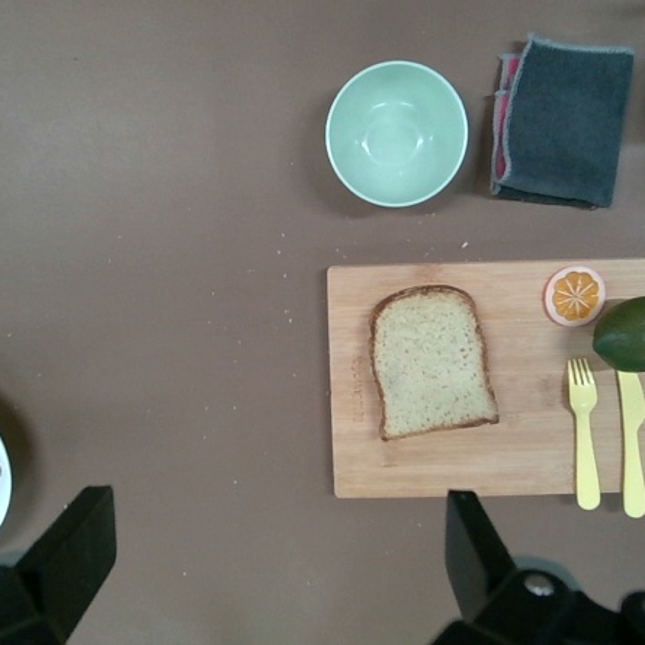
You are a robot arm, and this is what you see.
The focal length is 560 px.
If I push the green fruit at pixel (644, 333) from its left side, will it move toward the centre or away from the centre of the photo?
away from the centre
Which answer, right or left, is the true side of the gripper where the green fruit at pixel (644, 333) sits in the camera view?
right
